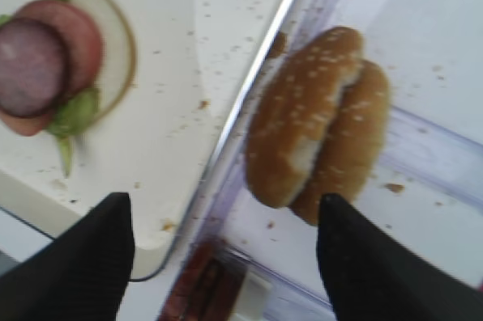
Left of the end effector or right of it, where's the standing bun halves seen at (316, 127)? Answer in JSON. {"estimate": "right"}
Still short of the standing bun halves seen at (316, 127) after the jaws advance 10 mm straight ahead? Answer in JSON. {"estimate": true}
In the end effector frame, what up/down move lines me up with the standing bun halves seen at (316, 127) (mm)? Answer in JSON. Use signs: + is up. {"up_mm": 17}
